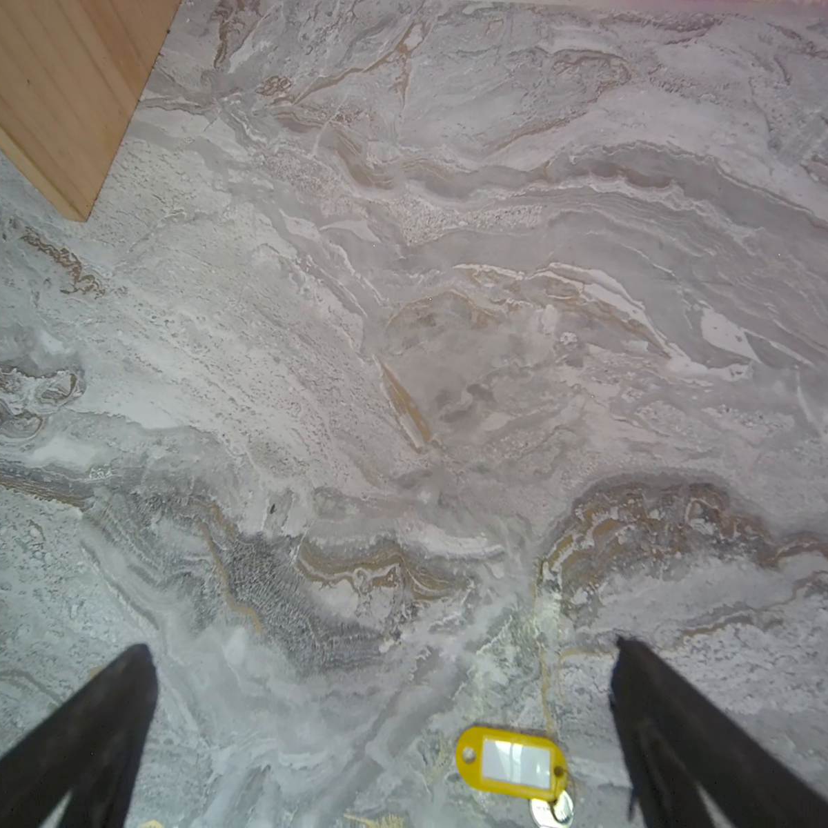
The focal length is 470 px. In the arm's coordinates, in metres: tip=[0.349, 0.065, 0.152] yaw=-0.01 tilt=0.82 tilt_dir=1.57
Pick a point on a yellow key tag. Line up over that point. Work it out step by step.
Yellow key tag: pixel (508, 763)
Spot straight below the gripper: (381, 619)
Error right in the picture ~ 0.056 m
Error up in the picture ~ -0.055 m
Picture right, in the arm's axes = (cos(yaw), sin(yaw)) = (cos(-0.01), sin(-0.01)) = (1.000, -0.010)
Picture up, in the arm's axes = (-sin(yaw), cos(yaw)) = (0.010, 1.000)
Move = error right * picture right + error up * picture up = 0.056 * (1.000, -0.010) + (-0.055) * (0.010, 1.000) = (0.055, -0.056) m
New position = tip + move = (0.349, 0.065) + (0.055, -0.056) = (0.404, 0.009) m
Length of the move = sqrt(0.055**2 + (-0.056)**2) = 0.078 m
Already lined up (within 0.02 m)? 0.078 >= 0.02, so no
